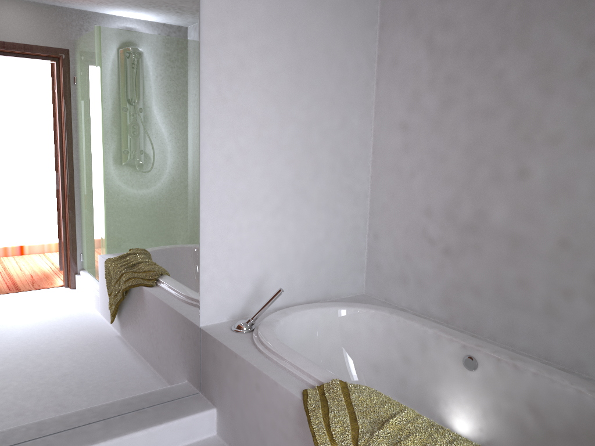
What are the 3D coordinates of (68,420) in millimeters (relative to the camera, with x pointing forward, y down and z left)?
(2095, 802, 930)

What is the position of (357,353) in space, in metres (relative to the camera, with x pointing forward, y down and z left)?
(2.64, 0.67, -0.31)

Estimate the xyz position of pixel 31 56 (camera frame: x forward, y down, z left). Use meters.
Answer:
(1.83, -0.59, 0.95)

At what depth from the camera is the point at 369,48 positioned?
277cm

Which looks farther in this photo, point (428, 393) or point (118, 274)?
point (428, 393)

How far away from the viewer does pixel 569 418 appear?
73.4 inches

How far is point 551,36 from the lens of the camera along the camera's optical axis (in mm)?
2030

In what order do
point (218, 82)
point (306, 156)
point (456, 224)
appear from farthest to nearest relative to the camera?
point (306, 156) > point (456, 224) > point (218, 82)

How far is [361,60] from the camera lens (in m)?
2.75

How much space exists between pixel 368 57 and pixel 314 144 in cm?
59

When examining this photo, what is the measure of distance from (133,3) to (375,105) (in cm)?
137

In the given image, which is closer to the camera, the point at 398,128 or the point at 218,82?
the point at 218,82

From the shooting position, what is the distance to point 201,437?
2.29 metres

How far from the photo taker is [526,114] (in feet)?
7.01

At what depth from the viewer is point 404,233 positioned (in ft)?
8.94

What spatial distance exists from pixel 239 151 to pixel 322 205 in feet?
1.89

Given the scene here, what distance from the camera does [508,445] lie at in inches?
80.8

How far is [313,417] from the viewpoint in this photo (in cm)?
165

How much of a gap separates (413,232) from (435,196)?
24 centimetres

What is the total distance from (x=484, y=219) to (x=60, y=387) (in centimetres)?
193

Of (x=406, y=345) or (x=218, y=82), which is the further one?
(x=406, y=345)

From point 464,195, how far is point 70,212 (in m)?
1.71

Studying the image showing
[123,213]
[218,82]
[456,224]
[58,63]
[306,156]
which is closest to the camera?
[58,63]
